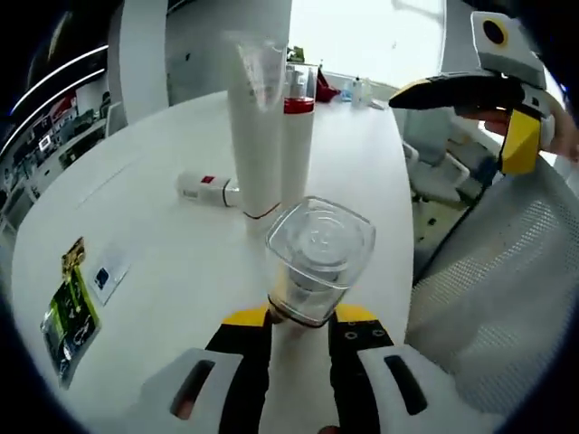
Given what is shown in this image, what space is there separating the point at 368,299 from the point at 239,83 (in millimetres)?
203

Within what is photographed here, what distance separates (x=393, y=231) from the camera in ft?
0.733

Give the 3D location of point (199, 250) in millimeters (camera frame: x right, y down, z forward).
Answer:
(-100, 36, 184)

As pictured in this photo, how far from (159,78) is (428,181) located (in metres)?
3.370

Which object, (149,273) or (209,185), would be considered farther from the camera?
(209,185)

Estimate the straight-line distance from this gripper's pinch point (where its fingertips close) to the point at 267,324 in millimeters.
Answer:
40

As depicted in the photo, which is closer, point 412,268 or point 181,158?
point 412,268

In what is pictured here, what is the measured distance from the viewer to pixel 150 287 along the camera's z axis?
14.4cm

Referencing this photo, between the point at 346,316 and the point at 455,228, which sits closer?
the point at 346,316

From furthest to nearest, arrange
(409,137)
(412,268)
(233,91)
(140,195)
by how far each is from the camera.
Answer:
(409,137), (140,195), (412,268), (233,91)

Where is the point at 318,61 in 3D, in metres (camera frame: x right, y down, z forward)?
(0.296, -1.799, 1.679)

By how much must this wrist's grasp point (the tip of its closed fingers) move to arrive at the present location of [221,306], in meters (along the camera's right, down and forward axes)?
(-0.060, 0.028, 0.021)

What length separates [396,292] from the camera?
16.3cm

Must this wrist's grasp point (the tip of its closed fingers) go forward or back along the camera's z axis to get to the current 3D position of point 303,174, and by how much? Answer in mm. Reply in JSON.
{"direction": "forward", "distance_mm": 79}

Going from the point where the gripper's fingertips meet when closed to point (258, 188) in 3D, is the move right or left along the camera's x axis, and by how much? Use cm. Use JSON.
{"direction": "left", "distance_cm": 2.7}

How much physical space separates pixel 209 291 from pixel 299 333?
3.47 inches

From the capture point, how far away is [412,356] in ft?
0.148

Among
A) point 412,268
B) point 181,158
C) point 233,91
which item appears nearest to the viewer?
point 233,91

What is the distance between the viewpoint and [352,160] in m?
0.356

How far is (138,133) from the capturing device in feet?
1.623

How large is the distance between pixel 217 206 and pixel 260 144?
13.1 centimetres

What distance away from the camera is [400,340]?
12.6 centimetres

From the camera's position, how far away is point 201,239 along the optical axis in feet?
0.641

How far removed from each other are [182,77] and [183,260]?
3.563 m

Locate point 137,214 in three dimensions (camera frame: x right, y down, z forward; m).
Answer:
(-0.229, -0.003, 0.212)

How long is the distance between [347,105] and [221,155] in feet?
2.661

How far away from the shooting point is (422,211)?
1429 mm
